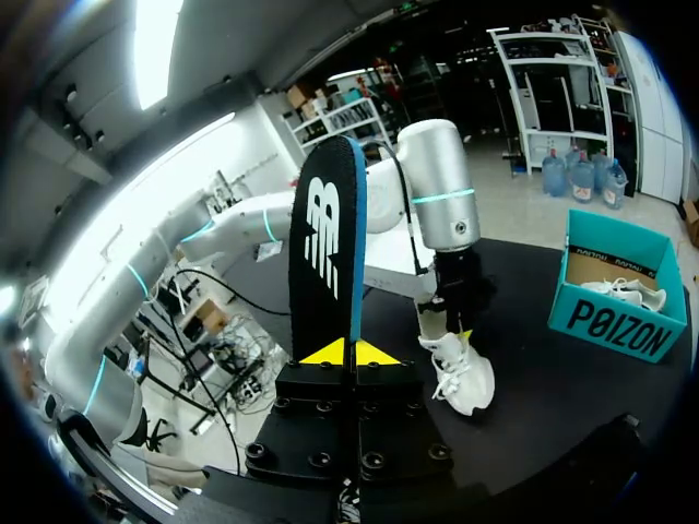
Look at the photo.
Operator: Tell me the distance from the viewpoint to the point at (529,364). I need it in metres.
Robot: About 0.351 metres.
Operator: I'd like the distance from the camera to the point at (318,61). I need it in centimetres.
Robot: About 317.7 centimetres.
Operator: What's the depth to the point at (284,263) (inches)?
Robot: About 47.0 inches.
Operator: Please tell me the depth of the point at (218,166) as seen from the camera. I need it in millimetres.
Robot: About 3852 millimetres.
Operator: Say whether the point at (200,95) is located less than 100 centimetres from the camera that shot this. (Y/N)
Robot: N.
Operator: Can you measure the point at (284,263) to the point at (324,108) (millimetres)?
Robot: About 3711 millimetres.
